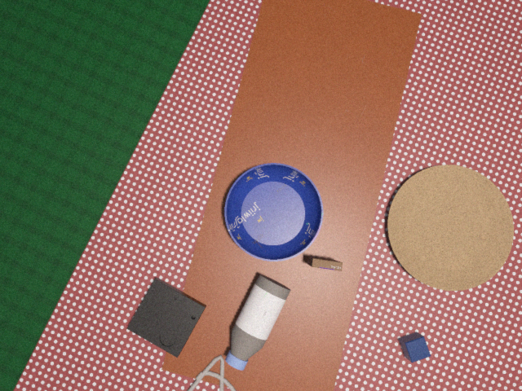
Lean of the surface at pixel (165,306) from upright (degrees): 90
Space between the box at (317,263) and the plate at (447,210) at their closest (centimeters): 8
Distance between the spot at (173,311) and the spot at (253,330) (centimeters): 12
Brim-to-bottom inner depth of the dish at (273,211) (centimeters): 4
